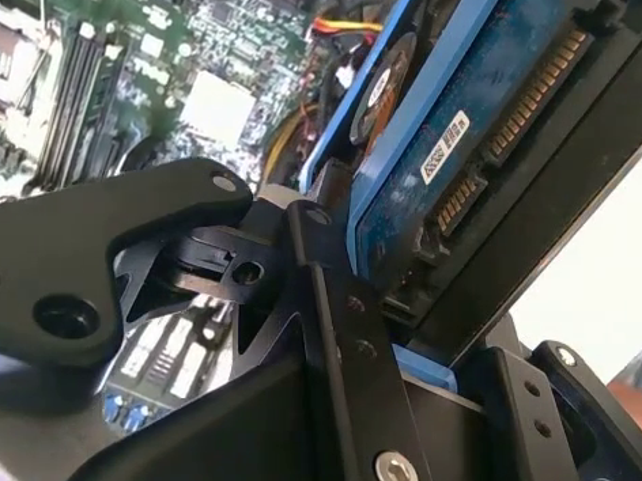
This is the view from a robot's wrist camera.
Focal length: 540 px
From the lens, the surface at (605, 472) is about 0.096 m away.
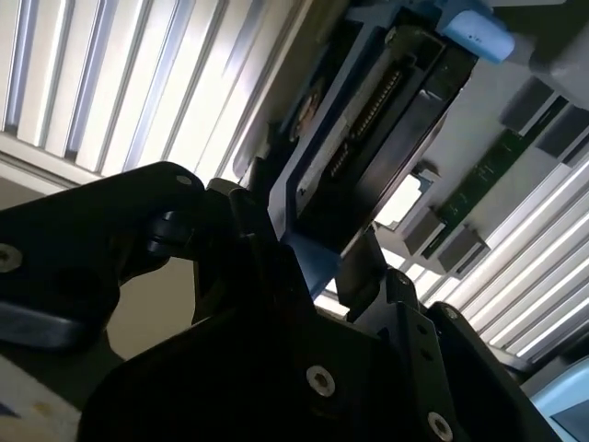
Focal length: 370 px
From the lens, the surface at (249, 18) is about 0.219 m away.
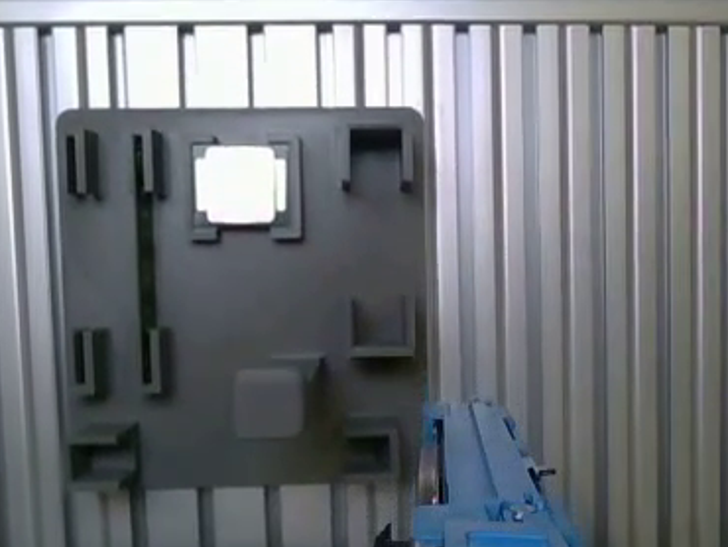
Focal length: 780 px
From the lens, the surface at (610, 58) is about 0.468 m away.
